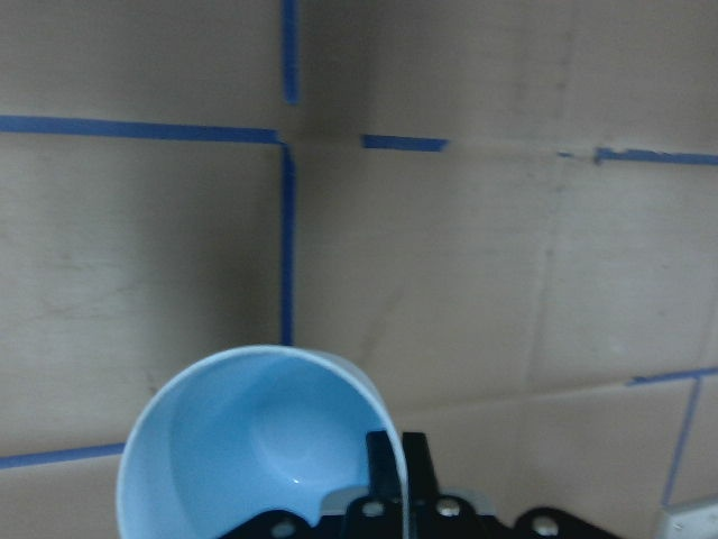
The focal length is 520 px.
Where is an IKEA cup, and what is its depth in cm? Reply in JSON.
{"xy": [255, 431], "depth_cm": 20.3}
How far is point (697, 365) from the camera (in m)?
0.599
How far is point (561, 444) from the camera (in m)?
0.562
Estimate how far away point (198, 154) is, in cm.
35.7
